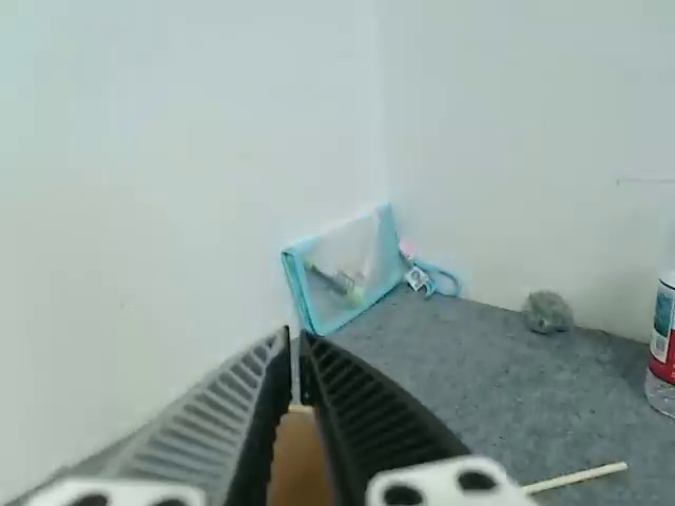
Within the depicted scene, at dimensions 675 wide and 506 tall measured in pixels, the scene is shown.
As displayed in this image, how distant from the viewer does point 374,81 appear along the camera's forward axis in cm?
67.3

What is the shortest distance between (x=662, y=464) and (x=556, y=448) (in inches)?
3.22

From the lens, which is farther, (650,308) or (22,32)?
(650,308)

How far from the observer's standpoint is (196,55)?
1.563 feet

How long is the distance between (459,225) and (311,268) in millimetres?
214

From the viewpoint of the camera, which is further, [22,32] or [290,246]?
[290,246]

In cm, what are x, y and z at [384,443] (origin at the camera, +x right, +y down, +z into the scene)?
(1.0, 3.4, 8.4)

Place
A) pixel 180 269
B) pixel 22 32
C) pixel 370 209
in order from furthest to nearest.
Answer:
pixel 370 209 > pixel 180 269 > pixel 22 32

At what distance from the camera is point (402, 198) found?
716 mm

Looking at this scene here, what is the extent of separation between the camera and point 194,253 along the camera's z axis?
1.724ft

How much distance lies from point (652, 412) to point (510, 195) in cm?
27.5

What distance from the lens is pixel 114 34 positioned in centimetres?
41.8

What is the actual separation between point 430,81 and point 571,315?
0.340m

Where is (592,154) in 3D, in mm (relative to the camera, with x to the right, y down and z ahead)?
(283, -101, 514)

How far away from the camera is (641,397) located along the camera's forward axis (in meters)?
0.468

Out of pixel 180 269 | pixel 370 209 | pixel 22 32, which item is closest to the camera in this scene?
pixel 22 32

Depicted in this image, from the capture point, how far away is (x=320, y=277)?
646 millimetres

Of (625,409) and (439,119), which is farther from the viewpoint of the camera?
(439,119)

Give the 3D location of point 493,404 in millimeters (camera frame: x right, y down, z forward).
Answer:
(167, 157, 486)

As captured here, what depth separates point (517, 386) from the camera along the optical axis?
0.506 meters

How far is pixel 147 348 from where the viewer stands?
50.9 centimetres

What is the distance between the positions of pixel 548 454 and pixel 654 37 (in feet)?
1.287

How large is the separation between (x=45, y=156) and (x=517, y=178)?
0.499 m
